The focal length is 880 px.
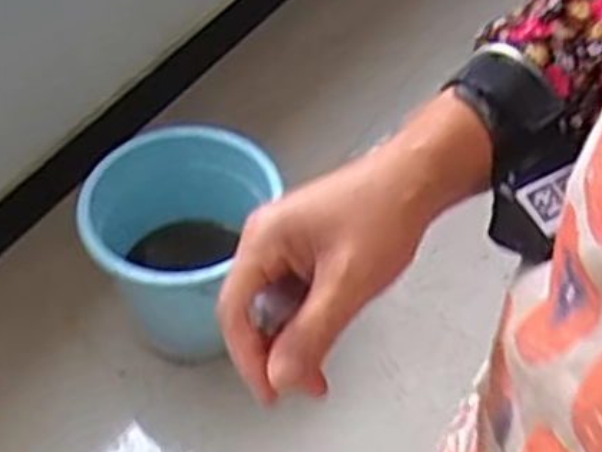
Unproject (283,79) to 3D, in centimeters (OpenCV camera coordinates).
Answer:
(-4.6, -33.8, 203.7)

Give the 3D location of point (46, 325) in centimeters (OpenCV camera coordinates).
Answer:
(-49.3, 19.1, 167.3)

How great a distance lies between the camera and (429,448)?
141.3 centimetres

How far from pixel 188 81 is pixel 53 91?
0.36 meters

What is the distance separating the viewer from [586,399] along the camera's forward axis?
0.30 metres

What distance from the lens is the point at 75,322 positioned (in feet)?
5.58

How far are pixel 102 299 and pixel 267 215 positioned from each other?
137.5cm

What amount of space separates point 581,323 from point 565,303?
2.2 cm

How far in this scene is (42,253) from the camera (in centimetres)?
165.0

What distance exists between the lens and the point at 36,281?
65.06 inches

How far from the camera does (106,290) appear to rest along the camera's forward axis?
1.72 metres

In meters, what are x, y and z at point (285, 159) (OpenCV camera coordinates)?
(-0.041, -0.159, 2.121)

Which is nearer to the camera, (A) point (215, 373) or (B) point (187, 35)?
(A) point (215, 373)

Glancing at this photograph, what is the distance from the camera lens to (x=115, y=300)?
172.6 cm

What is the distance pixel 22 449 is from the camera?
5.572ft

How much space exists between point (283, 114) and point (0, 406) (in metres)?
0.90

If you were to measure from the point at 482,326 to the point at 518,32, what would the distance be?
109.8 centimetres

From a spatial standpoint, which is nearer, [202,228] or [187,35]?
[202,228]

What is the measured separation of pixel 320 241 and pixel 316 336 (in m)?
0.04

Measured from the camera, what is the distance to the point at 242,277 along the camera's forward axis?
1.297 ft
